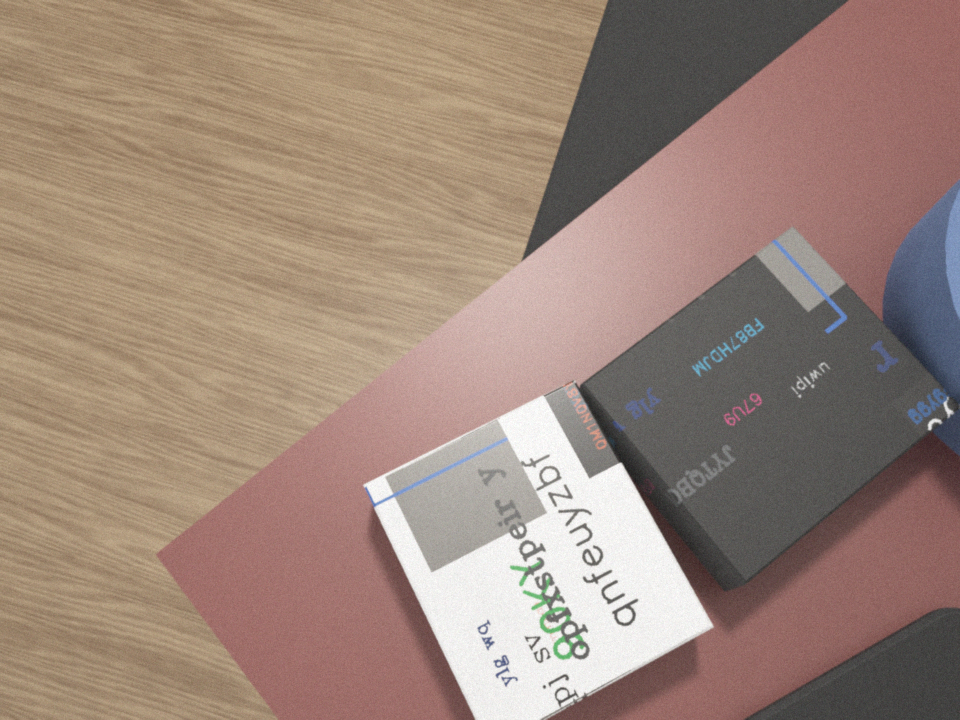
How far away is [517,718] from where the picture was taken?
0.271 metres

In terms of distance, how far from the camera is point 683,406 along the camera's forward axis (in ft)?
0.973

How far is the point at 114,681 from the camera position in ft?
3.602

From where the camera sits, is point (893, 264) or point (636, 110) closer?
point (893, 264)

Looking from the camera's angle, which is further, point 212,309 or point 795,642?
point 212,309

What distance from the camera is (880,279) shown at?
0.338 meters

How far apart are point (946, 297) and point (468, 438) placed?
0.145 m

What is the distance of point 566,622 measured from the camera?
10.98 inches

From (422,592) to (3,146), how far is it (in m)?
1.237

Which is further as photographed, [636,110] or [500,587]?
[636,110]

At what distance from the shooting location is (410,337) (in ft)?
3.996

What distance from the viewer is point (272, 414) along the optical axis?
1189mm

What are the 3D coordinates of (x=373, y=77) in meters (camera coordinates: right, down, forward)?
(-0.143, -0.380, 1.329)

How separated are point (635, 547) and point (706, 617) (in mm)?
27

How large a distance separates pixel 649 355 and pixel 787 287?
4.9 centimetres

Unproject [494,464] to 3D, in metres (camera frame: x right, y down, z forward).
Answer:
(0.004, 0.031, 0.292)

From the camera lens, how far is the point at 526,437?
0.295m

